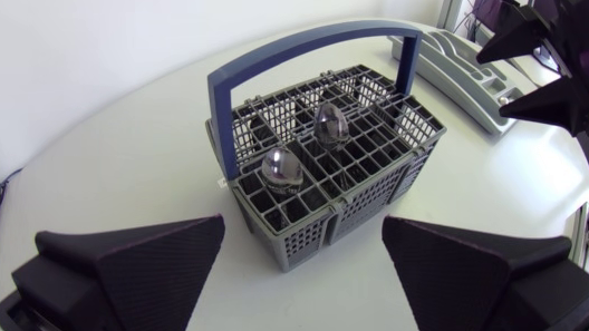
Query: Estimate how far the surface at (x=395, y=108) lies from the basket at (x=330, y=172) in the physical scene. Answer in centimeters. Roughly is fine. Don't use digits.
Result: eleven centimetres
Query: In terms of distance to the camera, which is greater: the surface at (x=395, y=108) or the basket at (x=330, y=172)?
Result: the surface at (x=395, y=108)
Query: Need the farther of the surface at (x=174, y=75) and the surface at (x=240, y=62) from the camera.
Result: the surface at (x=174, y=75)
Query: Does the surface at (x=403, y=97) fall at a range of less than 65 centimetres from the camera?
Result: yes
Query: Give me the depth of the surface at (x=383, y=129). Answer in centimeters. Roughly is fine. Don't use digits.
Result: twenty-four centimetres
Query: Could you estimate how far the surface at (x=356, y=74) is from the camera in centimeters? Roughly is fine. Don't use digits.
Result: thirty centimetres
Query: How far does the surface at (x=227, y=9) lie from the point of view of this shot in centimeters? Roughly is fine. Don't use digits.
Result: fifty-three centimetres
